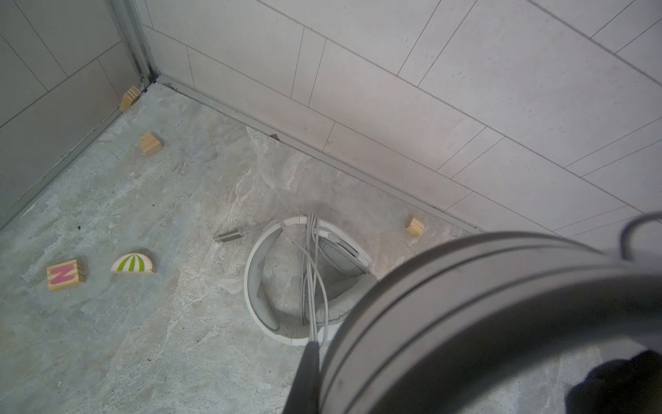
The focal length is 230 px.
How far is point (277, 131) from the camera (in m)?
0.514
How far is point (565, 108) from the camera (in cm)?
33.7
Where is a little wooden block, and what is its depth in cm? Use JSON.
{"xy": [65, 275], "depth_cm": 30.3}
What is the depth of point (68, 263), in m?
0.309
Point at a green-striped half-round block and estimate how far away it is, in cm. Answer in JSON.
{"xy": [134, 262], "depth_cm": 32.9}
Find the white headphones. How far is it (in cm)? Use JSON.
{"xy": [343, 252], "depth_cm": 34.7}
